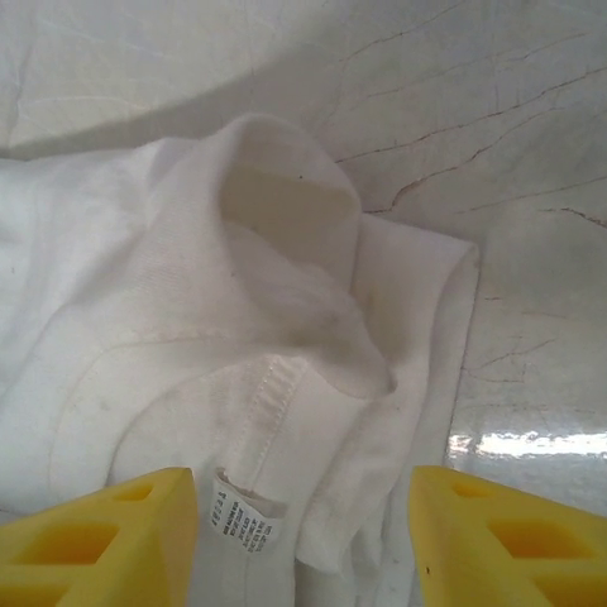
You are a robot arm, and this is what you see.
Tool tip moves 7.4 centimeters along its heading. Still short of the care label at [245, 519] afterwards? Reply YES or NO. NO.
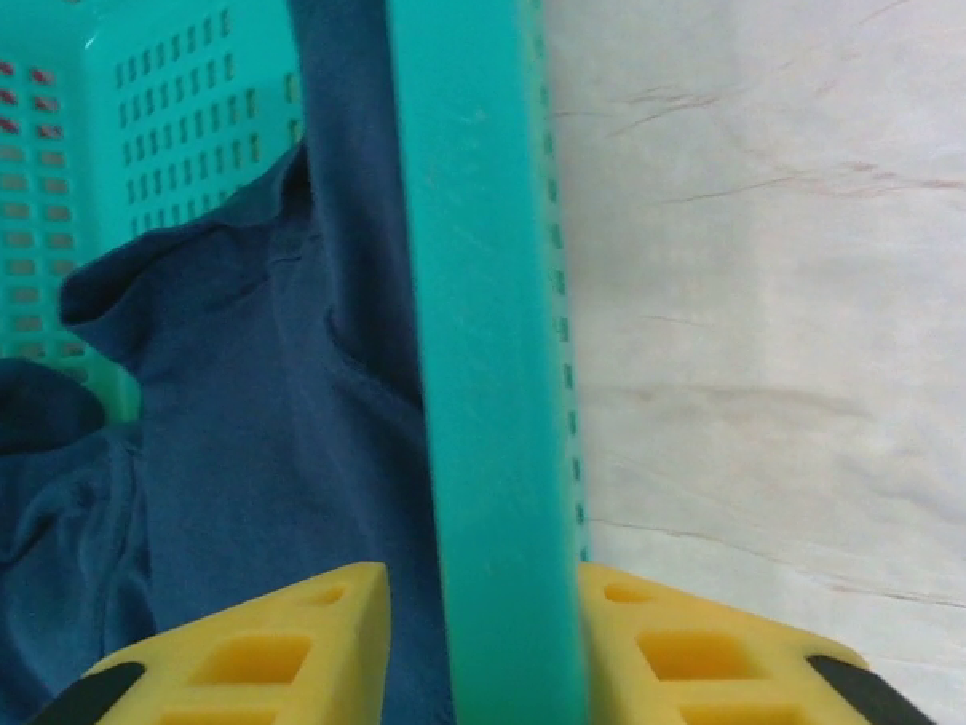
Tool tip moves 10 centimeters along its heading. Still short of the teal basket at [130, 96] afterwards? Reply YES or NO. YES.
